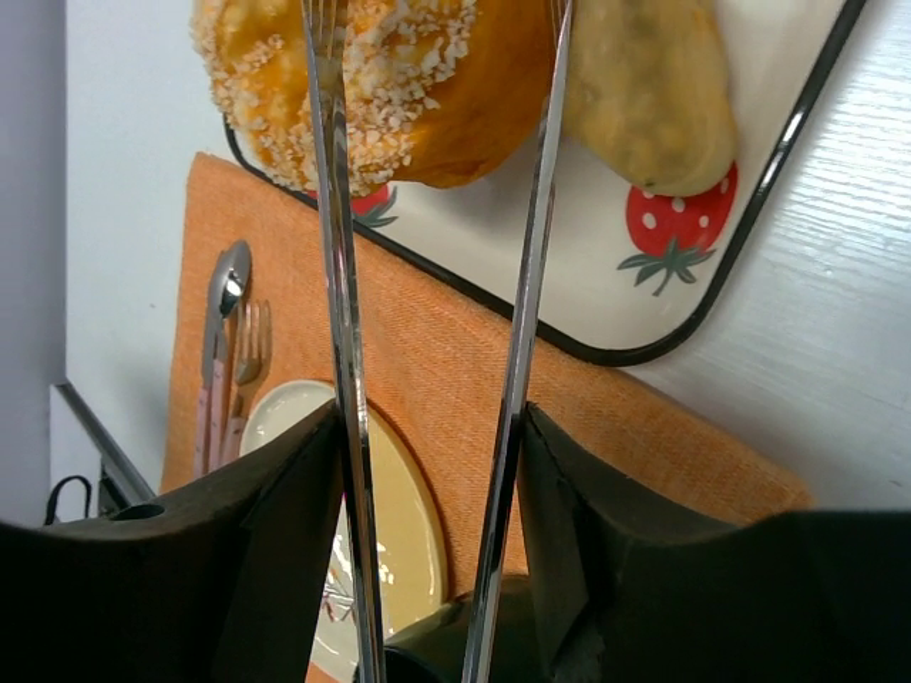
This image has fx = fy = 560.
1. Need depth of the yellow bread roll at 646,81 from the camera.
0.174m
